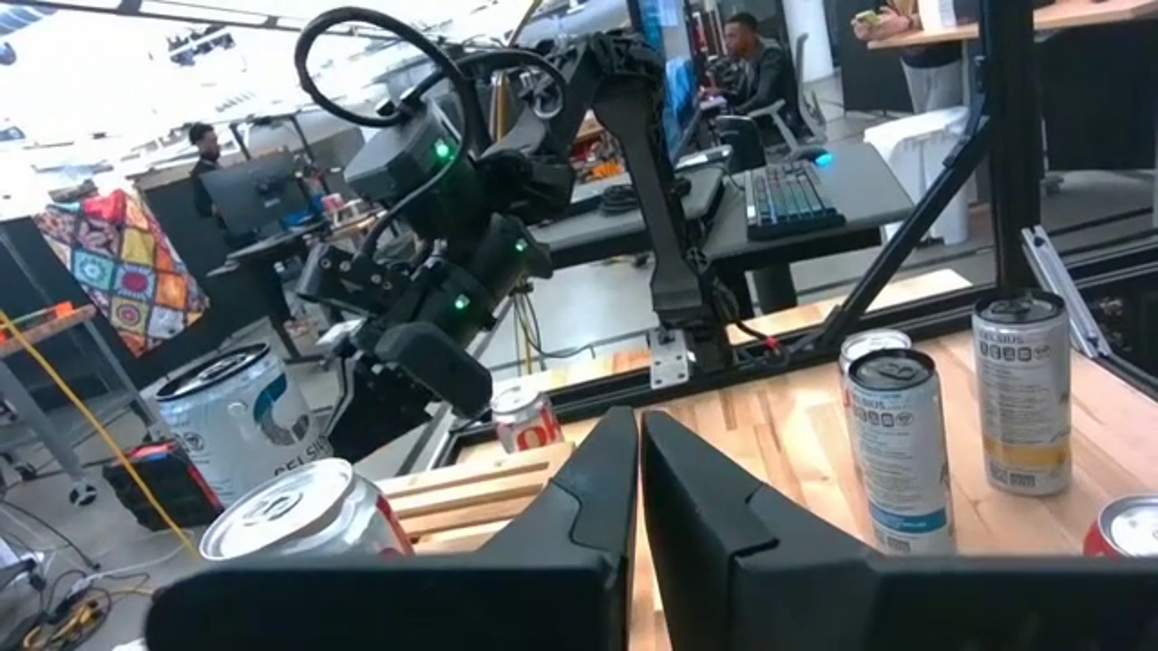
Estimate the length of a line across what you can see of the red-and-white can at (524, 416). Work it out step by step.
Physical span ≈ 6.1 cm
Edge pixels: (496, 424), (552, 410)
Span in the image = √((552 − 496)² + (424 − 410)²) = 58 px
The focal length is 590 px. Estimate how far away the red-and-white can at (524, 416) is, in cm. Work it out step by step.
Distance from the camera = focal length × physical span / span in the image = 590 × 6.1 / 58 = 62.1 cm
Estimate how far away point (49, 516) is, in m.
3.390
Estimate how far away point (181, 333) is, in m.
5.024
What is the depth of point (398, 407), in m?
0.356
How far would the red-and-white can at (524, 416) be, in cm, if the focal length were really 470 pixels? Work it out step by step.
Distance from the camera = focal length × physical span / span in the image = 470 × 6.1 / 58 = 49.4 cm
